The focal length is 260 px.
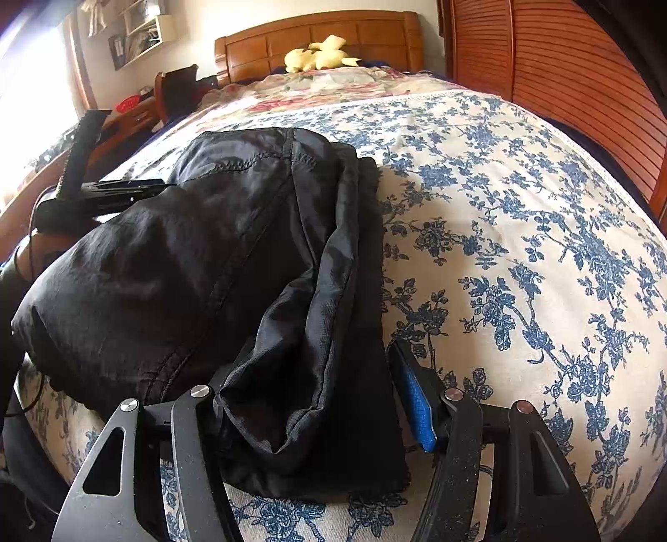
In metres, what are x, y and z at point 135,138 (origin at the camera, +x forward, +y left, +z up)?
(1.169, 1.287, 0.925)

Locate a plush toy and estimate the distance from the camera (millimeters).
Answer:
[318,56], 1136 millimeters

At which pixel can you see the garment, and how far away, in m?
[200,259], 0.131 m

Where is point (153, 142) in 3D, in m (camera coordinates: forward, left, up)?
(0.828, 0.770, 0.595)

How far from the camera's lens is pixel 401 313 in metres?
0.151

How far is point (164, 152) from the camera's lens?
60.5 cm

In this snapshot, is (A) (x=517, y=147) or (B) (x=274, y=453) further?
(A) (x=517, y=147)

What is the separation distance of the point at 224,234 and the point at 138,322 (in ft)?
0.234

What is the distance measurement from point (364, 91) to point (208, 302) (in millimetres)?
978

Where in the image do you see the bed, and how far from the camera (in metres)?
[520, 233], 0.182 metres

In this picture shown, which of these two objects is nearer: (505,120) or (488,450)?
(488,450)

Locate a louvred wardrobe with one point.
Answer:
(562, 75)

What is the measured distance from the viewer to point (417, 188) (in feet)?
0.845

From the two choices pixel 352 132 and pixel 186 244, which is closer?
pixel 186 244

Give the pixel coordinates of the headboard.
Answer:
(316,33)

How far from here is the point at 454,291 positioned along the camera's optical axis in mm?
154

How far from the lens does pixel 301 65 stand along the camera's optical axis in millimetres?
1155

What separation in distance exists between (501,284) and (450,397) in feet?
0.381

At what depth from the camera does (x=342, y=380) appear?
106 millimetres

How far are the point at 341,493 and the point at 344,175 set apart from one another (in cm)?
19.4

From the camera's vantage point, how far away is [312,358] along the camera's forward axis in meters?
0.095

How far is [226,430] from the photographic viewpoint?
0.221ft
